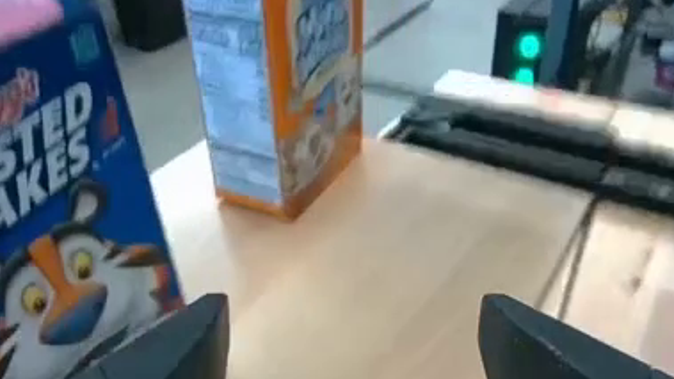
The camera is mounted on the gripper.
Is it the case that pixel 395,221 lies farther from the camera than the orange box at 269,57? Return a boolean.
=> true
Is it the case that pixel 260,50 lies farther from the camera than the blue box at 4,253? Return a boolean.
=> true
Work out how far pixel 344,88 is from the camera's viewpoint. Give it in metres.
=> 0.265 metres
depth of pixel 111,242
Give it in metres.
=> 0.156 metres
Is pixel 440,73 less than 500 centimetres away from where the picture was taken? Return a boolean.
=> true
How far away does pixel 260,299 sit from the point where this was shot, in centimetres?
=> 21.9 centimetres
